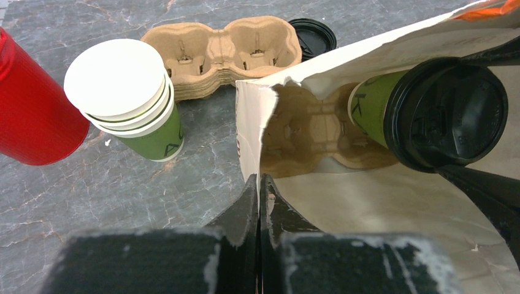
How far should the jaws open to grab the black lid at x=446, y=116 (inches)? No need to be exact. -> 3 inches
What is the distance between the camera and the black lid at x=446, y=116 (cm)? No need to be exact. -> 18 centimeters
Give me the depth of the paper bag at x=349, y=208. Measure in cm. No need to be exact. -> 29 centimeters
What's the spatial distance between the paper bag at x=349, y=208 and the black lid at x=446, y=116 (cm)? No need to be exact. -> 15 centimeters
